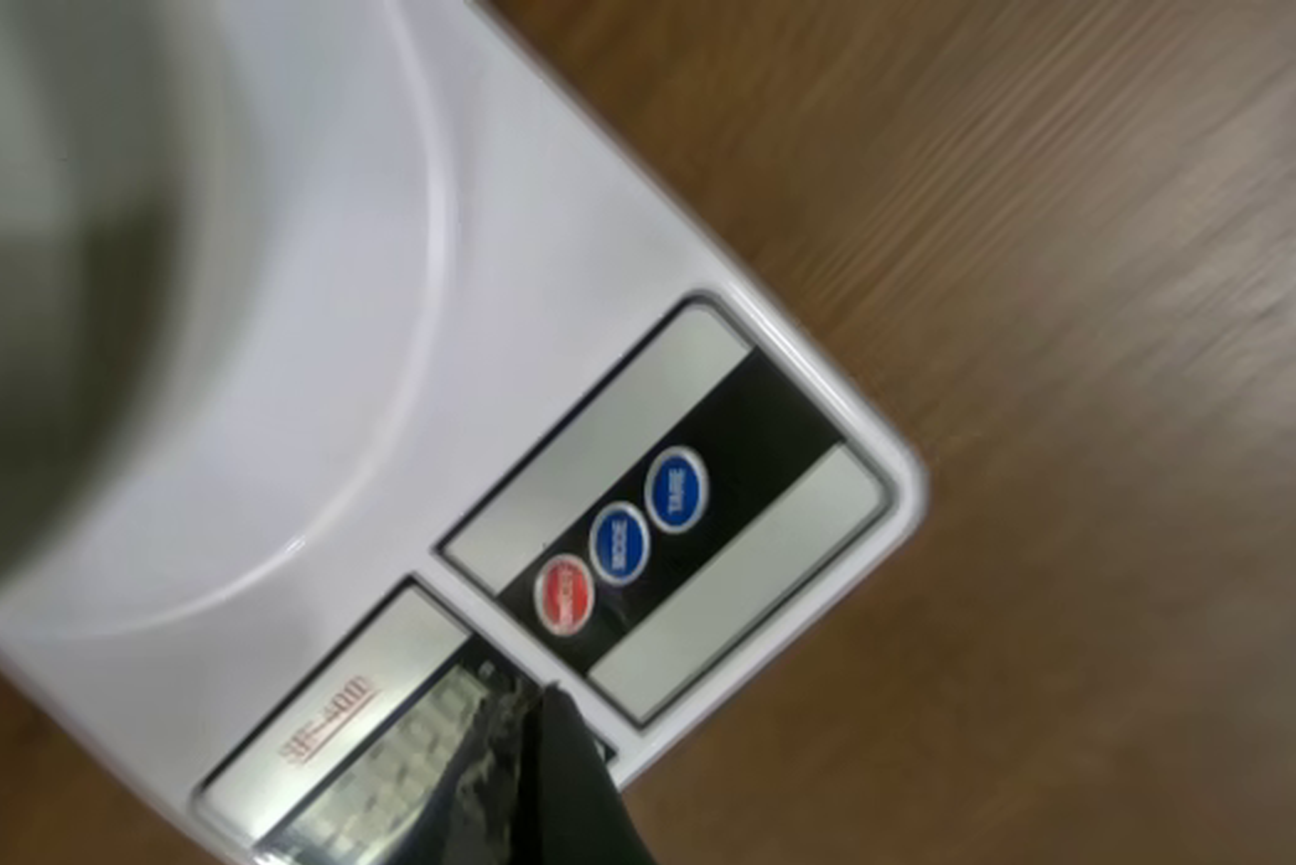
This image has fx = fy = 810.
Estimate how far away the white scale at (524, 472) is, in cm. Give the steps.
Physical size ≈ 15.3 cm
Opposite edges: (78, 738), (642, 173)
Apparent size = √((642 − 78)² + (738 − 173)²) = 798 px
Depth = focal length × physical size / apparent size = 810 × 15.3 / 798 = 15.5 cm
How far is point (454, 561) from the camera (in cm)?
14.9
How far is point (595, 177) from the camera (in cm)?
13.6
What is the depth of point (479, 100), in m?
0.14
